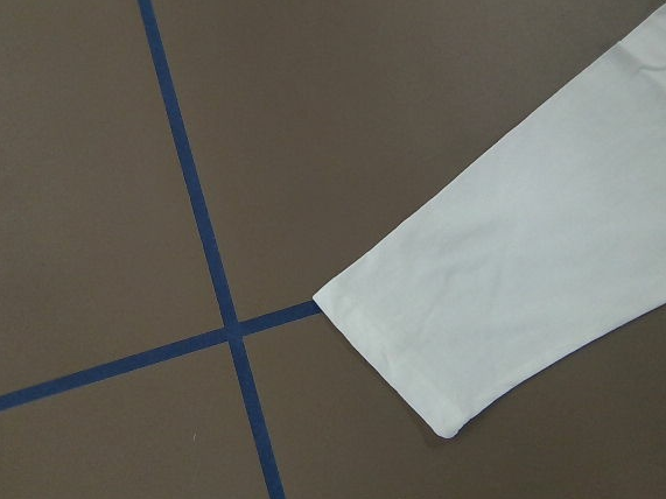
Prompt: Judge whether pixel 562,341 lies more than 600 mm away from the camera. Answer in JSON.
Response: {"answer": false}

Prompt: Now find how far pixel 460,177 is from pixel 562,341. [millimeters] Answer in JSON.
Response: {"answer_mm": 132}

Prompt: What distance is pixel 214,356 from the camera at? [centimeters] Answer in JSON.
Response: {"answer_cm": 36.9}

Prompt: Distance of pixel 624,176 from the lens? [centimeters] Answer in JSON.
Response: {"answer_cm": 38.8}

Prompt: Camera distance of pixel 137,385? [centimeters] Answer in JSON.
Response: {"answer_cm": 36.6}

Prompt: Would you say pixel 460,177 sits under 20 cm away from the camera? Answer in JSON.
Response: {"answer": false}

